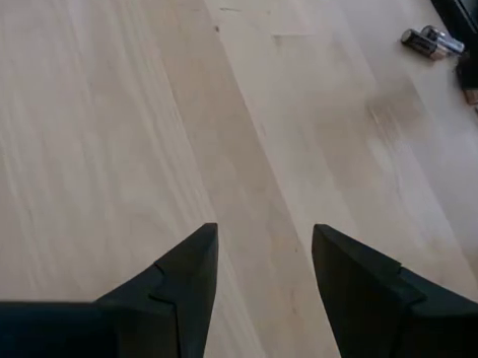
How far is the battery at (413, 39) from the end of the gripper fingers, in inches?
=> 12.4
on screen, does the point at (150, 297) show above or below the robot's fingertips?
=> below
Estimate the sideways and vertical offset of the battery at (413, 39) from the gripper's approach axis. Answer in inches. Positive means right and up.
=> [6.5, 2.8]
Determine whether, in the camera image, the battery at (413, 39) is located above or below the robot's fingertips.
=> above
